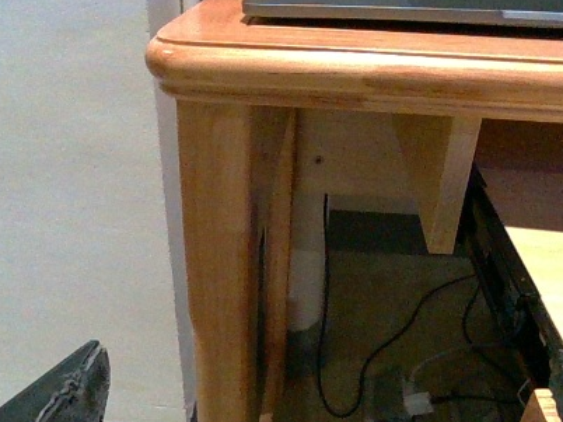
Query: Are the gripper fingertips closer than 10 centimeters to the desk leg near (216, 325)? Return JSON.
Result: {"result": false}
